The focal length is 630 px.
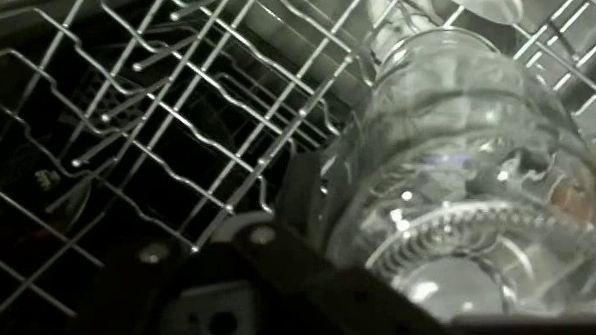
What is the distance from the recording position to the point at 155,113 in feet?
1.615

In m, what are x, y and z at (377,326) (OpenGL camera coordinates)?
(0.011, -0.022, -0.088)

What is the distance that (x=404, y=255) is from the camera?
149 millimetres

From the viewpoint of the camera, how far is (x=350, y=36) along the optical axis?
44.0 cm

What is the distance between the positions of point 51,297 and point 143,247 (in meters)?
0.375

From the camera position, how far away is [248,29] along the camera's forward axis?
45.5 cm

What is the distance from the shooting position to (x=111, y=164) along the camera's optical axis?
1.666ft

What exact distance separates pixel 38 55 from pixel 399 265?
429mm

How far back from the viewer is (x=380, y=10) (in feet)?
1.418

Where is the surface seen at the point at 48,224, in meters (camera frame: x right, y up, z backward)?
(-0.185, -0.042, -0.498)

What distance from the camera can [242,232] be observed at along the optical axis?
0.404 feet

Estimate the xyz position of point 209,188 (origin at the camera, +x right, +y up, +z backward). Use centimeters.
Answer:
(-6.8, -1.6, -50.4)

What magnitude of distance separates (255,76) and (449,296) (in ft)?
1.110

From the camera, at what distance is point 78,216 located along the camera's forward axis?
0.512m

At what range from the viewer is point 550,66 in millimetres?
402

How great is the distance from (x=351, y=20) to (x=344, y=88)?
0.049 meters

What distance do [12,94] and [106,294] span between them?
46.0 centimetres

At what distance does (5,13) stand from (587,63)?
1.309 ft
